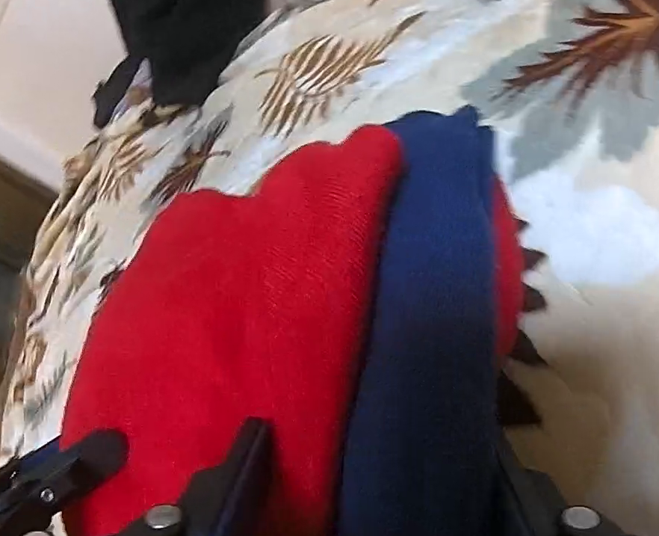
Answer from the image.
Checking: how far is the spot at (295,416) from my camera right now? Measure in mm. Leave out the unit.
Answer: 109
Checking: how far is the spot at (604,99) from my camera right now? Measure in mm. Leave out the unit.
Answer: 162
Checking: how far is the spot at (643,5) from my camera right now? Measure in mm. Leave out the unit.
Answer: 164
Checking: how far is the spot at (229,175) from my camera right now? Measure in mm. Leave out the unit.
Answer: 369
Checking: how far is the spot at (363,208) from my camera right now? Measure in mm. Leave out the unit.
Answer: 127
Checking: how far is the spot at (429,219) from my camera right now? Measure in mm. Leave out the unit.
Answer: 122
